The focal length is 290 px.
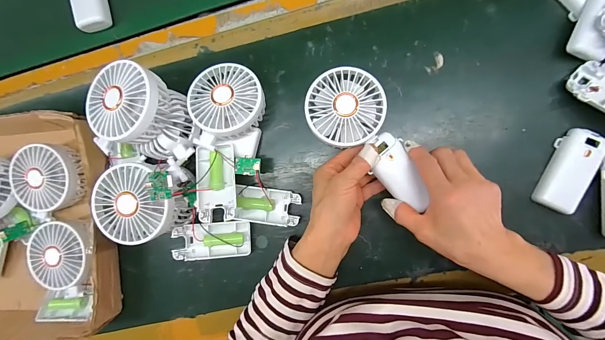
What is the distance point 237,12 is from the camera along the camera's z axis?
37.8cm

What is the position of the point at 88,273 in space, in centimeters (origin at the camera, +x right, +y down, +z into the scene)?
(-27.4, 13.3, 36.8)

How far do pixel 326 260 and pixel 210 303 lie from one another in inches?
7.58

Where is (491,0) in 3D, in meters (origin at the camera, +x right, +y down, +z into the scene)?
(0.225, -0.202, 0.343)

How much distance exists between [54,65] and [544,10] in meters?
0.648

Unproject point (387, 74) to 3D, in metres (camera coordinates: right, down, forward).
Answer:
(0.106, -0.119, 0.358)

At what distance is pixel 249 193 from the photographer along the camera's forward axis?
1.246 feet

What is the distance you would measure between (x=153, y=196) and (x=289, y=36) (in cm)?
25.2

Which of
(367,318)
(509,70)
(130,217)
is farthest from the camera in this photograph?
(509,70)

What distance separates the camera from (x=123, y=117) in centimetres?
30.5

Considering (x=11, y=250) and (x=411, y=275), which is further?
(x=11, y=250)

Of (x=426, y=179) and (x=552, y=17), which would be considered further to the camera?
(x=552, y=17)

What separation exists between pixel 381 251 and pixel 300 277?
0.386 feet

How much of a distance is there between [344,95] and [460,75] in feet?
0.508

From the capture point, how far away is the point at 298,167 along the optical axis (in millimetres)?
373

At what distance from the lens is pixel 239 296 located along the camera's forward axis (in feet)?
1.243

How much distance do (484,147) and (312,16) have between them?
0.266 m

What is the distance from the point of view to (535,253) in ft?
0.871

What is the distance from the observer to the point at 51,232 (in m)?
0.377

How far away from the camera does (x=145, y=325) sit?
40.2 cm

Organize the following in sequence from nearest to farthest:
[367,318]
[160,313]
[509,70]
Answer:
[367,318]
[509,70]
[160,313]

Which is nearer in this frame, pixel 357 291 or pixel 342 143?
pixel 342 143

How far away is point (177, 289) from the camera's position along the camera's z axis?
15.60 inches
